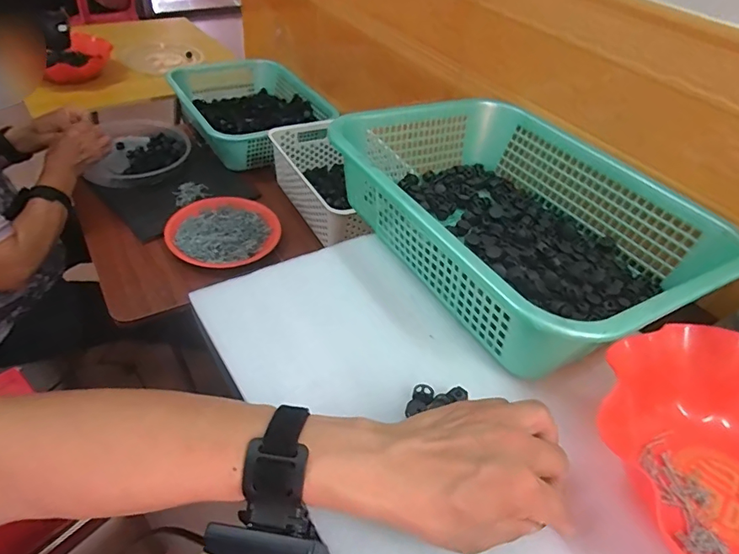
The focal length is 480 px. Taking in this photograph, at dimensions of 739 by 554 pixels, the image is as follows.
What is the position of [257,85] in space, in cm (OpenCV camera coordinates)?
(-30.6, -52.0, 129.6)

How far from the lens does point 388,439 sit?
29.6 centimetres

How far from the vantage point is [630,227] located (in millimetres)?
572

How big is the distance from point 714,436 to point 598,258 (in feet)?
0.720

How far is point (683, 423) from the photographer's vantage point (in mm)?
417

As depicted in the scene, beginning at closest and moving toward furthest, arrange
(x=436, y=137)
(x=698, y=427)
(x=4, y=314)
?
(x=698, y=427) → (x=436, y=137) → (x=4, y=314)

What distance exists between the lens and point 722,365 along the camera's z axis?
421 mm

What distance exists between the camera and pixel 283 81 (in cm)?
127.4

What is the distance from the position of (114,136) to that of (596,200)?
3.099 ft

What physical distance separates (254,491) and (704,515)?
32.8cm

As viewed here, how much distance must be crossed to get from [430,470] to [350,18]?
46.76 inches

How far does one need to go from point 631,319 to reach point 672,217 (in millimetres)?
236

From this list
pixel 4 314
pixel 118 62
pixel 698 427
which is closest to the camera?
pixel 698 427

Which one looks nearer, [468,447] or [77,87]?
[468,447]

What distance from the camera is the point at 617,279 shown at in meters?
0.533

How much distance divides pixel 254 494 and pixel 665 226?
505 millimetres

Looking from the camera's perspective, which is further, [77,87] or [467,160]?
[77,87]

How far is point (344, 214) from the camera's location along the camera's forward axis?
2.605ft

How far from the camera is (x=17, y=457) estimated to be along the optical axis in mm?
256

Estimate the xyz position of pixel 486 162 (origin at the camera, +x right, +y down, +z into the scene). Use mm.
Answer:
(169, -167, 708)

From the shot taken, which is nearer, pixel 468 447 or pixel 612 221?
pixel 468 447

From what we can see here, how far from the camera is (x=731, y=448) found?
406 mm

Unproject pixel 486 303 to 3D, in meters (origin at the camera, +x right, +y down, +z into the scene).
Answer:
(0.100, 0.023, 0.419)
